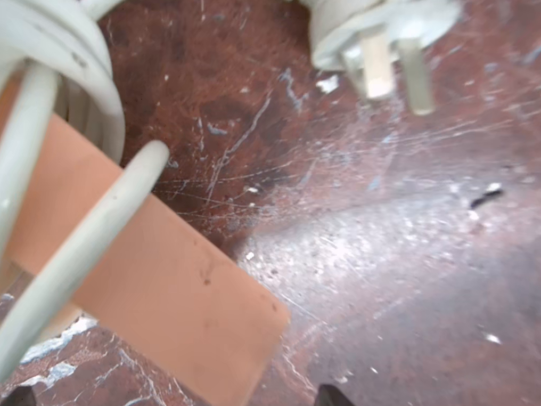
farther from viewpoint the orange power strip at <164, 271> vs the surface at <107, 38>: the surface at <107, 38>
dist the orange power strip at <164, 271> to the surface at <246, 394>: 3.9 centimetres
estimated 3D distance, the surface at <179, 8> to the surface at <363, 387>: 16.0 centimetres
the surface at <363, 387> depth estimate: 17.0 centimetres
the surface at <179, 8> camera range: 11.4 centimetres
